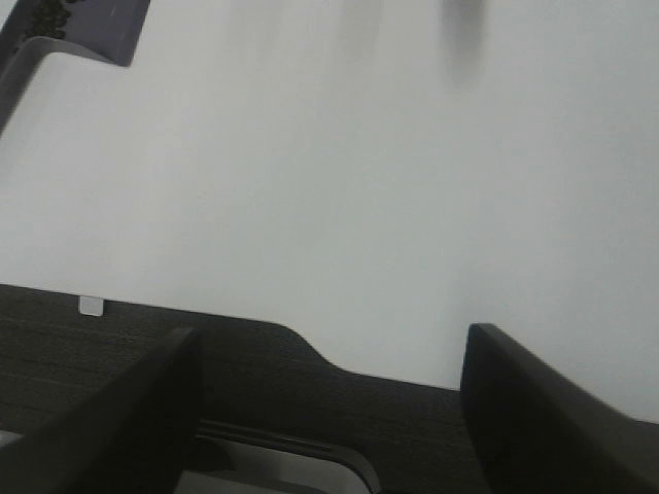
Measured from the camera, pixel (164, 364) is 0.095 meters away.
The vector from pixel (226, 294) to pixel (164, 364) has a length of 0.293 meters.
How much farther pixel (71, 114) is than pixel (208, 328) from the camera: 0.069 meters.
The picture puts pixel (226, 294) at a depth of 0.384 meters.
From where the picture was taken, pixel (562, 238) is about 0.351 meters away.
From the viewpoint of this photo, pixel (312, 90) is 0.414 meters away.
The estimated depth of pixel (342, 43) from the camera is 0.420 meters.
The straight-line distance between pixel (312, 90) and pixel (71, 114) is 0.213 meters.
